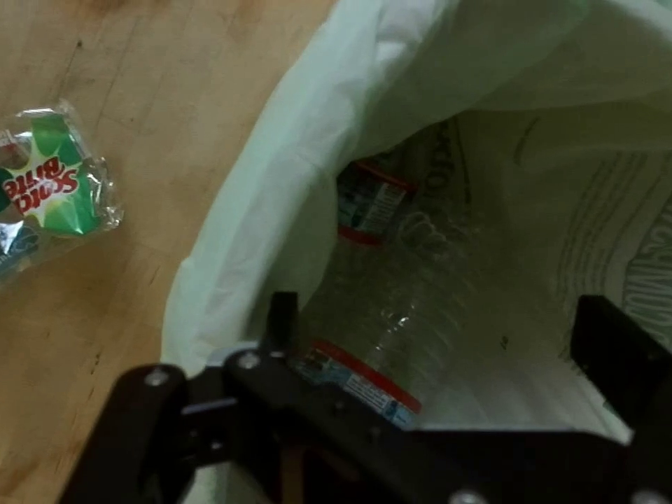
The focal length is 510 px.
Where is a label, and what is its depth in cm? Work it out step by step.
Pixel: (372, 193)
Edges: (345, 237), (383, 172)
Size in the image = √((383 − 345)² + (237 − 172)²) = 75 px
Actual size ≈ 4.0 cm
Distance = focal length × actual size / size in the image = 510 × 4.0 / 75 = 27.2 cm
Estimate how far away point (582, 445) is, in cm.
9.1
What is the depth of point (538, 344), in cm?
24.2
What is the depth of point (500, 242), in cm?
26.7
